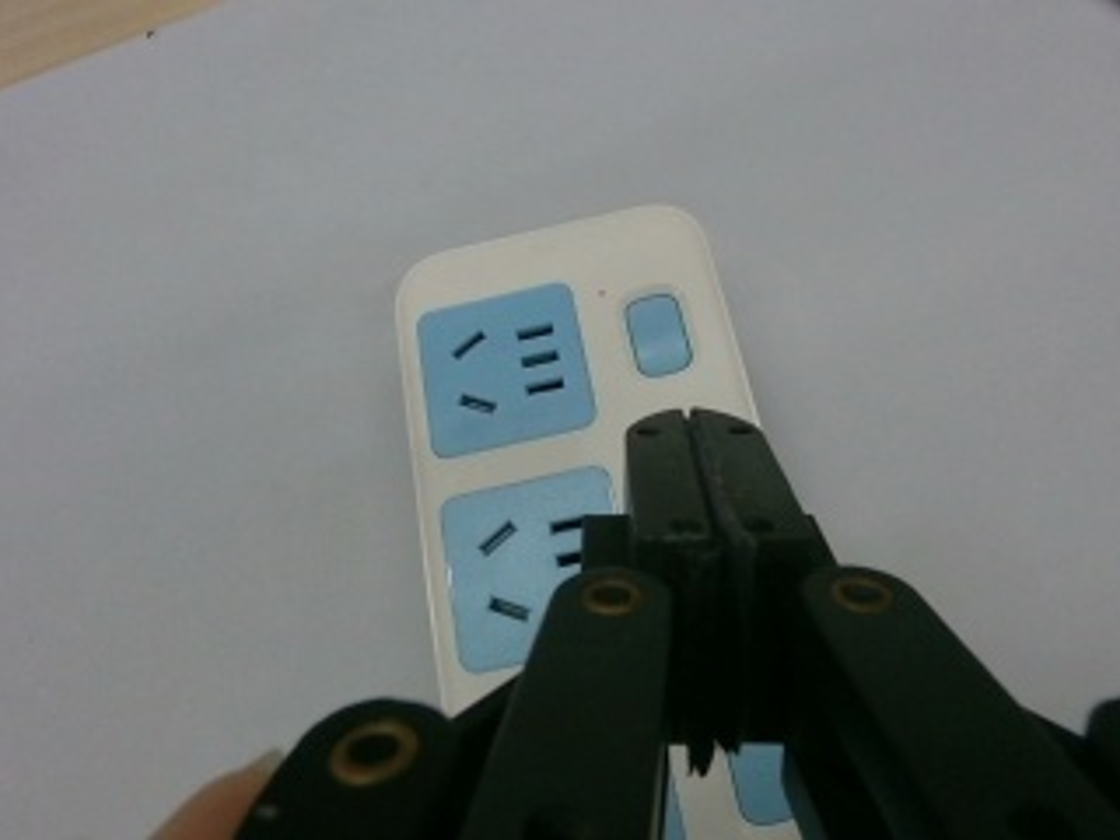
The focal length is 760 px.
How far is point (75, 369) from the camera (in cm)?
20.3
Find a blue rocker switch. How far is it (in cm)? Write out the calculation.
Location: (659, 330)
Opposite edges: (630, 342), (684, 328)
Size in pixels = √((684 - 630)² + (342 - 328)²) = 56 px
True size ≈ 1.2 cm
Distance from the camera = focal length · true size / size in pixels = 760 · 1.2 / 56 = 16.3 cm
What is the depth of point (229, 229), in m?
0.214
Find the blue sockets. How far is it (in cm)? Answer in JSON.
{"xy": [509, 369], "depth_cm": 16.0}
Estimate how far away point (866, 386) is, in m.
0.183
